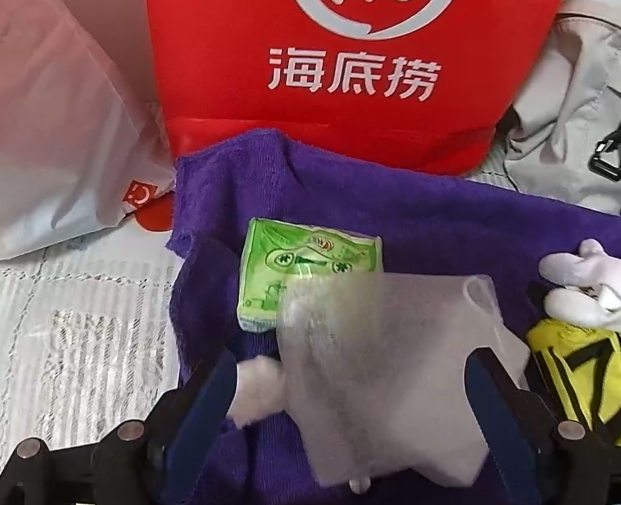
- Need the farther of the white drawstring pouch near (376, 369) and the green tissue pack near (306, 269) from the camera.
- The green tissue pack, it's more distant.
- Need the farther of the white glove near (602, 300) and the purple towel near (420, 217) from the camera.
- The purple towel, it's more distant.
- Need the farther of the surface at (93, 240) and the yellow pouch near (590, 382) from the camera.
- The surface at (93, 240), it's more distant.
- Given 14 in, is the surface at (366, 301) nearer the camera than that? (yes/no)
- yes
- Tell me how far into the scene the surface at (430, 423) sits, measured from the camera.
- Estimated at 14.2 cm.
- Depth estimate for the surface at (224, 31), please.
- I'd estimate 17.0 cm.
